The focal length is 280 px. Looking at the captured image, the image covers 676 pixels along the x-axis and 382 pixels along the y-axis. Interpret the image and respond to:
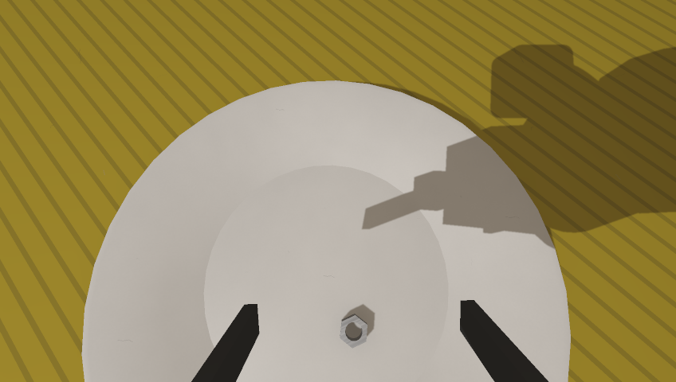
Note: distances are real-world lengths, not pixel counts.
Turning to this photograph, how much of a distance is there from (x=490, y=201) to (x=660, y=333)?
0.353 ft

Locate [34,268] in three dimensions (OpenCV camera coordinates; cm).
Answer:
(-17.3, 4.4, 15.8)

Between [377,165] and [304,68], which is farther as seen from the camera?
[304,68]

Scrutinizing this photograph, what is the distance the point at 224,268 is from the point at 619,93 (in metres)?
0.275

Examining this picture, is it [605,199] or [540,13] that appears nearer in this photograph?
[605,199]

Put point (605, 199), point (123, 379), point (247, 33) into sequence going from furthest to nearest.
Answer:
point (247, 33), point (605, 199), point (123, 379)

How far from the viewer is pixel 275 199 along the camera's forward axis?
0.534 ft

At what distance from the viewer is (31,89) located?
0.639 feet

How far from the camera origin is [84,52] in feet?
0.669

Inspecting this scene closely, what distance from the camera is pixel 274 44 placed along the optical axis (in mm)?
203

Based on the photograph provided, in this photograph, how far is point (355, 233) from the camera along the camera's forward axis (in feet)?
0.512

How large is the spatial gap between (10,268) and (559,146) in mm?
335

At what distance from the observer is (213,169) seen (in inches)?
6.32

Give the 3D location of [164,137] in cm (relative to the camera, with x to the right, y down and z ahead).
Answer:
(-11.4, -3.5, 18.1)

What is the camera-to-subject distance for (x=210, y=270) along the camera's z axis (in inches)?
5.96

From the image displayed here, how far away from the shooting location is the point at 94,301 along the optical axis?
0.133 meters

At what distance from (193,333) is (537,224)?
0.183 metres
